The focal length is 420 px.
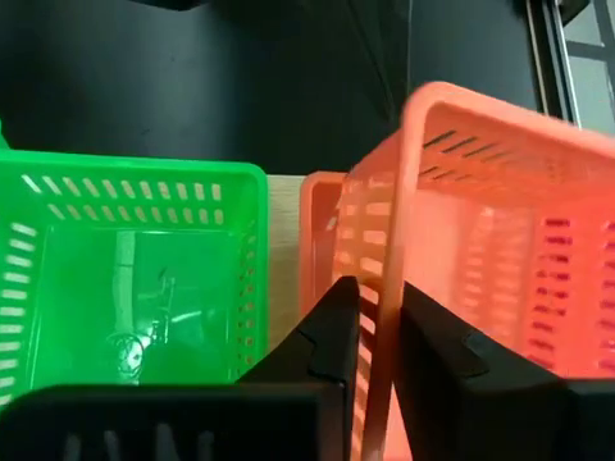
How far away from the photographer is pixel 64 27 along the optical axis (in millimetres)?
343

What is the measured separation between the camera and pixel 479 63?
0.398m

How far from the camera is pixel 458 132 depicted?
0.112 metres

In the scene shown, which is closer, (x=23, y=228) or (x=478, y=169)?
(x=478, y=169)

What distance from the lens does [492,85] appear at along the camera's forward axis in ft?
1.295

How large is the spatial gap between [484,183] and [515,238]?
41 millimetres

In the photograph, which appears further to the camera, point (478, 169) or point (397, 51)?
point (397, 51)

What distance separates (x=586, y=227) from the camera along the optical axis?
0.159 metres

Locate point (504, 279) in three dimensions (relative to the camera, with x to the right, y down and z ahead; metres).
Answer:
(0.083, 0.021, 0.177)

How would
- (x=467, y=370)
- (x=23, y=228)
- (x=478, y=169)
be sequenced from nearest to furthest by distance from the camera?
1. (x=467, y=370)
2. (x=478, y=169)
3. (x=23, y=228)

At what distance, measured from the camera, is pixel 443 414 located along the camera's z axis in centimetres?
6.5

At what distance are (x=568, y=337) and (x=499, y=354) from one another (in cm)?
12.0

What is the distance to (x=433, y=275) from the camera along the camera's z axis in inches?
6.75

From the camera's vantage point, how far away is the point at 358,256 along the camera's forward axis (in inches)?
4.45

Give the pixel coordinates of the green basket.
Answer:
(137, 288)

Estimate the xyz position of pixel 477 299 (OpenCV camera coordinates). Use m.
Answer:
(0.070, 0.028, 0.175)

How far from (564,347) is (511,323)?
0.84 inches

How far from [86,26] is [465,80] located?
1.059 ft
